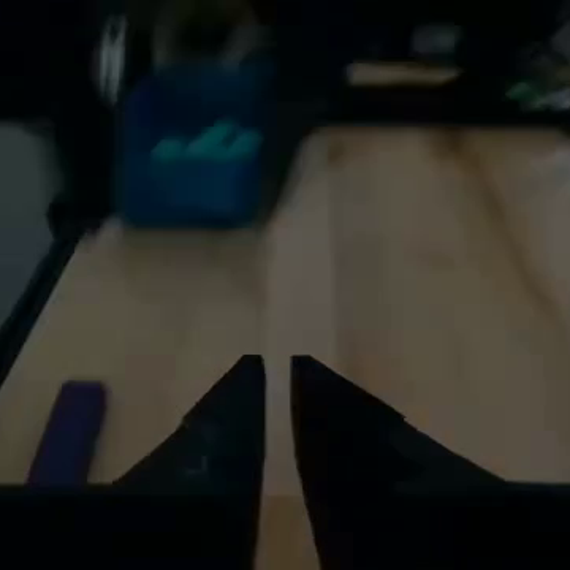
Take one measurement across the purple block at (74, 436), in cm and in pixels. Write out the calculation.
Actual size: about 2.6 cm
Opposite edges: (47, 427), (95, 443)
Size in the image = sqrt((95 - 47)^2 + (443 - 427)^2) = 51 px
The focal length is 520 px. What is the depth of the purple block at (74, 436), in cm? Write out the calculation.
Depth = focal length * actual size / size in the image = 520 * 2.6 / 51 = 26.5 cm
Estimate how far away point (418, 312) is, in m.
0.33
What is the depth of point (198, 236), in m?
0.41
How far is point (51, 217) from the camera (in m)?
0.44
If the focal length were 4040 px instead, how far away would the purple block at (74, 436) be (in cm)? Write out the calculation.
Depth = focal length * actual size / size in the image = 4040 * 2.6 / 51 = 206.0 cm
